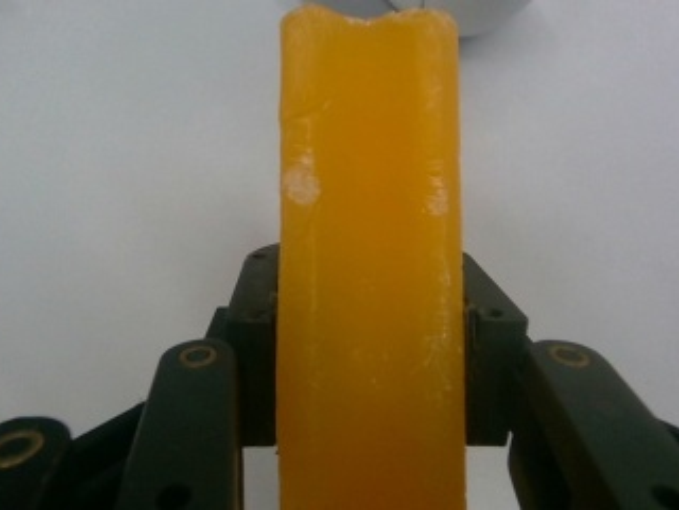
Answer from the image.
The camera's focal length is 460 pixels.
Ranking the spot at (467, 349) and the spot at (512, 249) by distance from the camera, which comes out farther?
spot at (512, 249)
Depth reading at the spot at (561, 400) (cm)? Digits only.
6.4
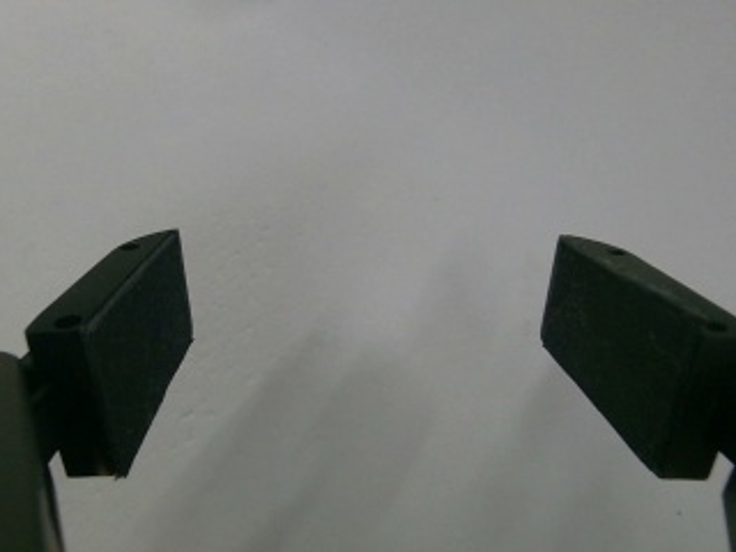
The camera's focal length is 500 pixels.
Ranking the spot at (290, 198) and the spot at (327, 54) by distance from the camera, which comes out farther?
spot at (327, 54)
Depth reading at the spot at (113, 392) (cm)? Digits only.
7.1
